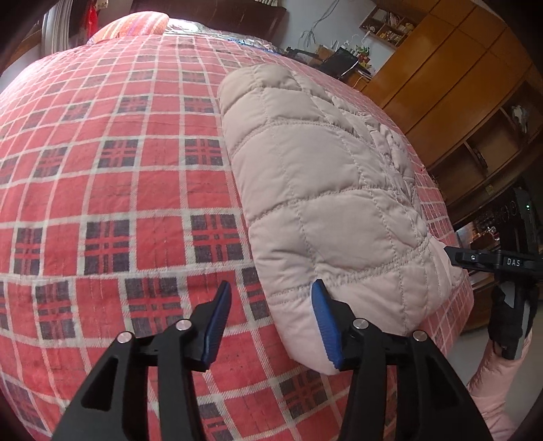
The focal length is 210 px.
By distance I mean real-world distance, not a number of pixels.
Prompt: Distance between the point at (400, 215) and the point at (319, 60) please
Response: 104.7 in

Prompt: Give a pixel on a red plaid bedsheet, and its distance along the optical axis in inches.
Response: (111, 189), 5.5 in

Prompt: What depth does the camera see the point at (122, 129) at?
Response: 6.6 in

Prompt: Which one's further back, the quilted beige jacket located at (325, 189) or the point at (393, 82)?
Response: the point at (393, 82)

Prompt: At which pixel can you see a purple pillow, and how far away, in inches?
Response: not visible

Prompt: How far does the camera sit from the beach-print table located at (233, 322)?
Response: not found

